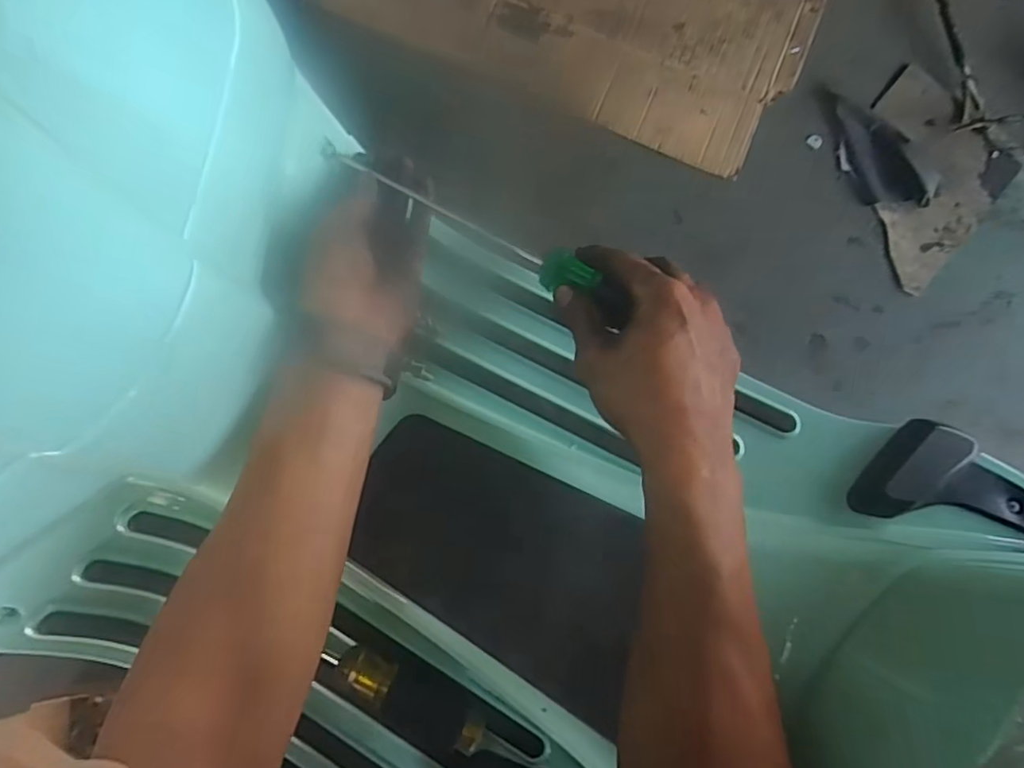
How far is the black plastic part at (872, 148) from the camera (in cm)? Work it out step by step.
Edge pixels: (827, 90), (919, 206)
True size ≈ 23.4 cm
Size in pixels = √((919 - 827)² + (206 - 90)²) = 148 px
Focal length ≈ 580 px
Distance from the camera = focal length · true size / size in pixels = 580 · 23.4 / 148 = 91.7 cm
